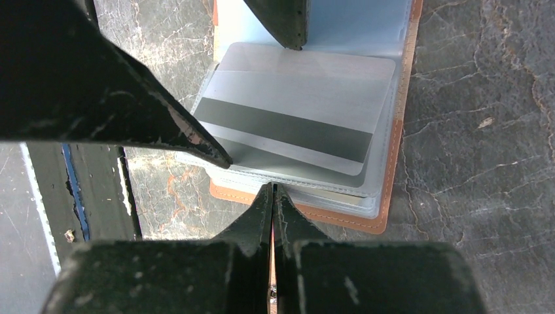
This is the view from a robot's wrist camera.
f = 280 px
Is the point at x=286, y=57 more than 0.2 m from where the picture was taken? No.
As seen in the photo, which lies farther from the camera: the point at x=410, y=210 or the point at x=99, y=233? The point at x=99, y=233 sits farther back.
distance from camera to the point at x=284, y=135? Use m. Roughly 0.132 m from the viewpoint.
In this picture, how far from the camera is the point at x=505, y=113? Use m. Roughly 0.116 m.
Determine the distance from the point at x=410, y=210 to the point at x=99, y=233. Use m. Close to 0.245 m.
distance from camera to the point at x=508, y=231? Use m. 0.124 m.
how far away is the point at x=341, y=99 from the camera in this shot
Use m. The point at x=341, y=99 sits about 0.129 m away.
